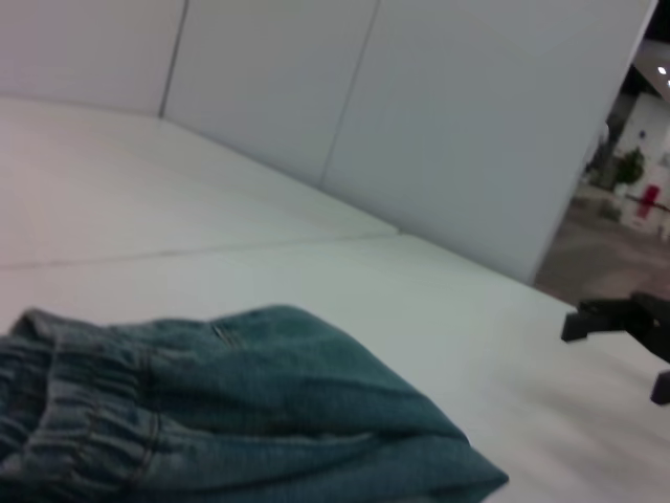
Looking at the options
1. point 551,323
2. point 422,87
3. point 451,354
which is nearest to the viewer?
point 451,354

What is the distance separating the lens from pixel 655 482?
1.474 feet

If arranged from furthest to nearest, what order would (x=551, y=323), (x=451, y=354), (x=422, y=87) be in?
(x=422, y=87), (x=551, y=323), (x=451, y=354)

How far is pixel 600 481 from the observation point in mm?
426

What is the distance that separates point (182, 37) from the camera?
1208 mm

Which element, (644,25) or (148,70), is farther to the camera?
(148,70)

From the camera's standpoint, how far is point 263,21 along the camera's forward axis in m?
1.117

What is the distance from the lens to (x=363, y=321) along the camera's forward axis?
56.7cm

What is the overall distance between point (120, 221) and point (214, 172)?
13.45 inches

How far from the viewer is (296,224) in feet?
2.662

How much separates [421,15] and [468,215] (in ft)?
1.020

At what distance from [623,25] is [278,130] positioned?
1.817ft

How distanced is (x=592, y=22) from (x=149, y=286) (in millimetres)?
684

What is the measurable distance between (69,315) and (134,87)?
0.849 metres

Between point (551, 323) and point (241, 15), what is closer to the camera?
point (551, 323)

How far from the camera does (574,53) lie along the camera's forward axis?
861 mm

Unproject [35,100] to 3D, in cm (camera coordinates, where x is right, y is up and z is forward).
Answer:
(-47.0, 24.7, 103.3)

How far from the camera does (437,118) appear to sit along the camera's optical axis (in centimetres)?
96.3

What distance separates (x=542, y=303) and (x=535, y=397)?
0.312m

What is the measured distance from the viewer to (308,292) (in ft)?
1.934

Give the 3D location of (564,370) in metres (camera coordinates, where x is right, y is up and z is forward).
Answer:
(0.223, -0.110, 0.606)

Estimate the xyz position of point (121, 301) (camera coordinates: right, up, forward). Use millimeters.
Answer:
(-148, -34, 461)
